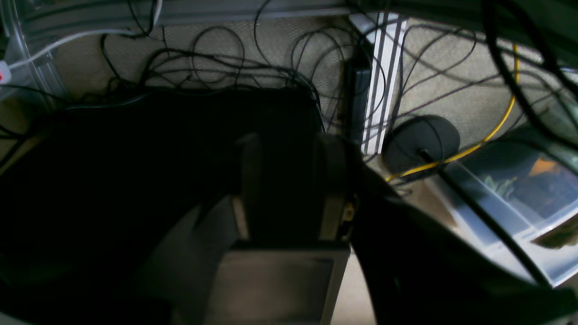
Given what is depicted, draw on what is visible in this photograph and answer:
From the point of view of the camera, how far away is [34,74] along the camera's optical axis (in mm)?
473

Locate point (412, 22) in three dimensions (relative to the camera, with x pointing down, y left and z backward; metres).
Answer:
(-0.294, -0.245, -0.501)

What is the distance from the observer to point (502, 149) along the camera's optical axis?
680 mm

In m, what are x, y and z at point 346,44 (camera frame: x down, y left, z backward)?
(-0.248, -0.107, -0.504)

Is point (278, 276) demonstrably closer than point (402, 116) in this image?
Yes

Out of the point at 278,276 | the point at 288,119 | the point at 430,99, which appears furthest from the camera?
the point at 430,99

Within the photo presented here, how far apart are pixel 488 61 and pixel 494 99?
3.95 inches

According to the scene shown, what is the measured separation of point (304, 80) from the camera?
1.782 ft

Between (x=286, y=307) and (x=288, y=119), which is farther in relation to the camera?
(x=288, y=119)

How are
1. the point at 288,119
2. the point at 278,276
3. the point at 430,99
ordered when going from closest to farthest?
the point at 278,276 < the point at 288,119 < the point at 430,99

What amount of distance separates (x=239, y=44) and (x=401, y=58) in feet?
1.14

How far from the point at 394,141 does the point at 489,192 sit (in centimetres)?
26.6

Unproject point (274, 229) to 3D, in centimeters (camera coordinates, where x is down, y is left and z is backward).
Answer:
(6.2, 1.8, -23.6)

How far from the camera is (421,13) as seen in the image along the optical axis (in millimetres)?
309

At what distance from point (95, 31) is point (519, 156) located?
102.4 cm

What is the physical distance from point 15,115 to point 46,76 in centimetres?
9.9

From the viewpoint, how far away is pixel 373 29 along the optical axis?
1.542 ft

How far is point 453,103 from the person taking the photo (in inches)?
23.59

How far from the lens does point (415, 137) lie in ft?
2.06

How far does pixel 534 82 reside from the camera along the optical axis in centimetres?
58.4

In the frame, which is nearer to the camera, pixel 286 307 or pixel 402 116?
pixel 286 307

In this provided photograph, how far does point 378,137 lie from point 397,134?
0.06 metres

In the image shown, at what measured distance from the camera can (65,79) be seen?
544 mm
